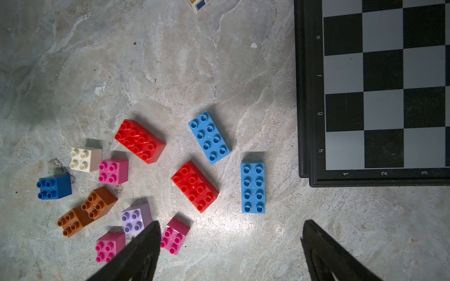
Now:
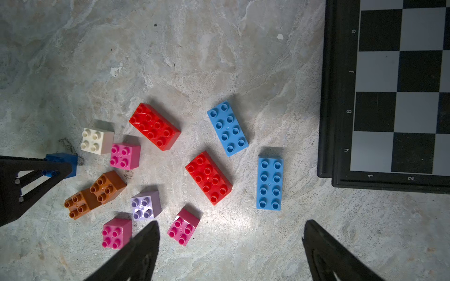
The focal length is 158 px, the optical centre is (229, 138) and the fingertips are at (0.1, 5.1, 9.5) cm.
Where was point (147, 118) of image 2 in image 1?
[131, 133]
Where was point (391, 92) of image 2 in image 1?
[358, 92]
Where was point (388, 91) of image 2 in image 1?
[355, 92]
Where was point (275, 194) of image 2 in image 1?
[259, 198]
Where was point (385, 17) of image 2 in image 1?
[346, 22]
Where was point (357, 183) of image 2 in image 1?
[333, 181]
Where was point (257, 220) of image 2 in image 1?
[245, 224]
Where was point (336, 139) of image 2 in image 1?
[310, 141]
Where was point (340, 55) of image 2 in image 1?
[307, 60]
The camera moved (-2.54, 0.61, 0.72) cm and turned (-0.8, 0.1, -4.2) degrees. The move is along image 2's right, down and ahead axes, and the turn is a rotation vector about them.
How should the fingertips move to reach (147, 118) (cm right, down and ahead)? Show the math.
Same point in image 1: (131, 133)
Lens distortion: small
Corrected for the turn = (131, 133) rotated by (0.8, -0.1, 4.2) degrees = (131, 124)
Parallax in x = 131 − 147 = -16 px
Pixels from centre = 131 − 229 = -98 px
Depth = (focal length × move right − pixels from centre × move ahead) / parallax = (158 × (-2.54) − (-98) × 0.72) / (-16) = (-401.32 − (-70.56)) / (-16) = -330.76 / (-16) = 20.7 cm
Right of the camera = (x − centre x) × depth / focal length = (147 − 229) × 20.7 / 158 = -10.7 cm
Down from the camera = (y − centre y) × depth / focal length = (118 − 138) × 20.7 / 158 = -2.6 cm
From the fingertips = (right, down, depth) − fingertips = (-10.7, -2.6, 20.7) − (0.1, 5.1, 9.5) = (-10.8, -7.7, 11.2) cm
Is that point where the fingertips would close? no
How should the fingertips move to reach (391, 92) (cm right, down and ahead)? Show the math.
Same point in image 1: (358, 92)
Lens distortion: small
Corrected for the turn = (358, 92) rotated by (0.8, -0.1, 4.2) degrees = (361, 99)
Parallax in x = 361 − 391 = -30 px
Pixels from centre = 361 − 229 = 132 px
Depth = (focal length × move right − pixels from centre × move ahead) / parallax = (158 × (-2.54) − 132 × 0.72) / (-30) = (-401.32 − 95.04) / (-30) = -496.36 / (-30) = 16.5 cm
Right of the camera ≈ 17.0 cm
Down from the camera ≈ -4.5 cm
From the fingertips = (right, down, depth) − fingertips = (17.0, -4.5, 16.5) − (0.1, 5.1, 9.5) = (16.9, -9.6, 7.0) cm
Is that point where the fingertips would close? no
